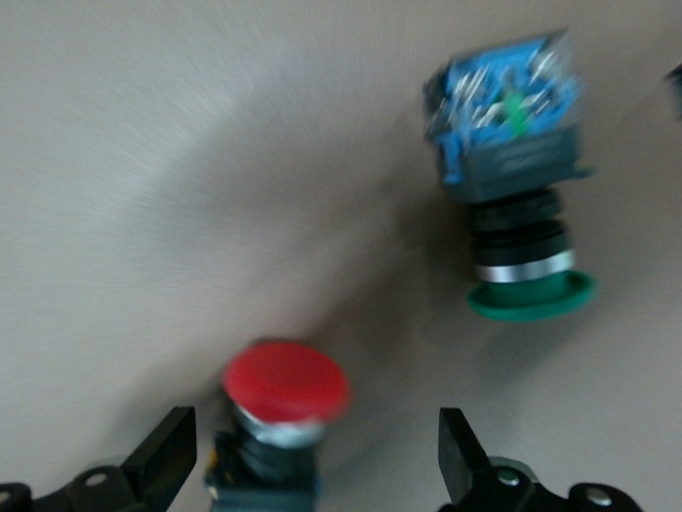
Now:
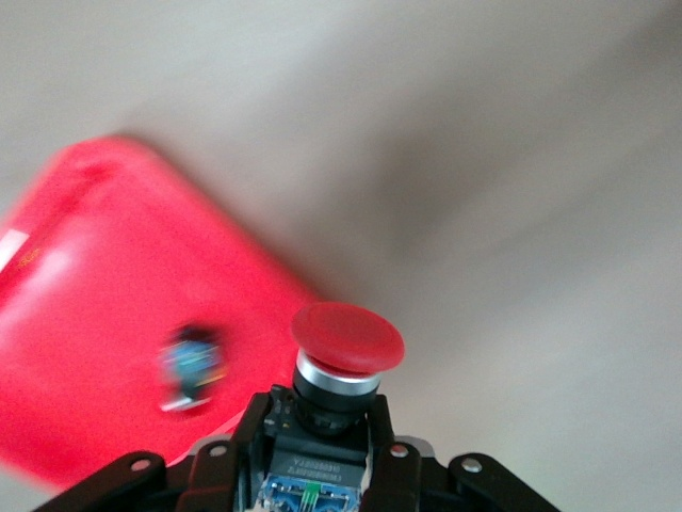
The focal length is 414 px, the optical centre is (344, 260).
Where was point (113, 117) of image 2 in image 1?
out of view
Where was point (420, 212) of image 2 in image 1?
out of view
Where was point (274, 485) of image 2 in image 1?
moved
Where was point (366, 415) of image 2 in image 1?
on the gripper
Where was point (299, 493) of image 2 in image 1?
moved
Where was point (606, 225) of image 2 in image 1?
out of view
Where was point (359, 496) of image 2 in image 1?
moved
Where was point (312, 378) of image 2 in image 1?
moved
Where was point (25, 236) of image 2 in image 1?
out of view
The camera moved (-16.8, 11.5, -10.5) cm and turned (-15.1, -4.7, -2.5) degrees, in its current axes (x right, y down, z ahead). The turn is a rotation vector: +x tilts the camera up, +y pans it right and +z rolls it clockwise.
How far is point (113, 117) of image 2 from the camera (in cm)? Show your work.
In image 1: out of view, so can't triangulate
Depth ≈ 26.4 cm
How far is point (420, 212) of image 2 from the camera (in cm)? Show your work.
In image 1: out of view, so can't triangulate
Depth ≈ 30.2 cm
